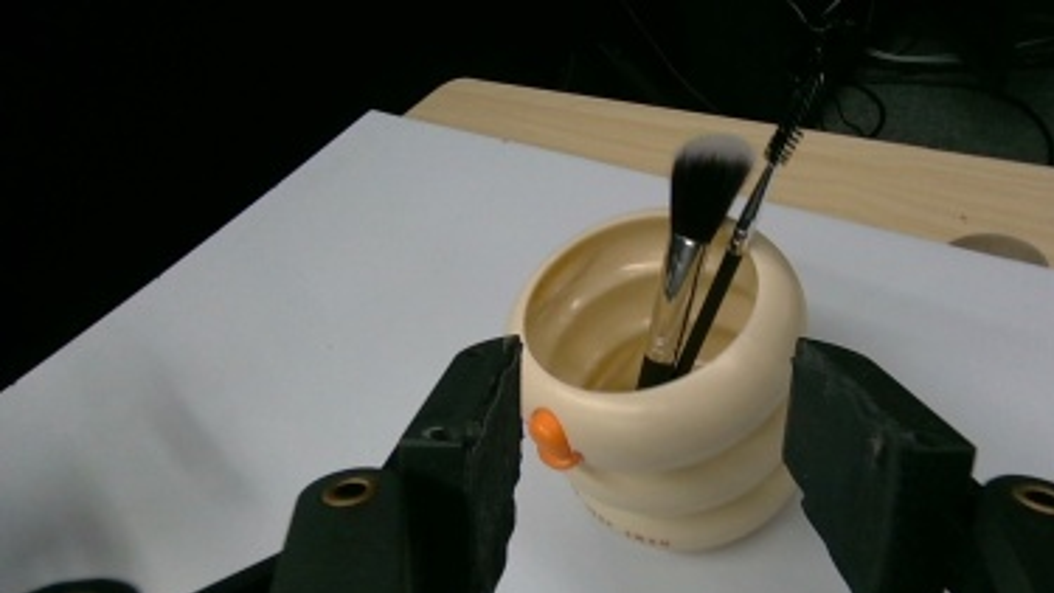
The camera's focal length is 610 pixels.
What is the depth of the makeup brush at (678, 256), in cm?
20.6
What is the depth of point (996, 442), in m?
0.231
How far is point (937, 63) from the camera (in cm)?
138.9
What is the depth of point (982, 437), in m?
0.233
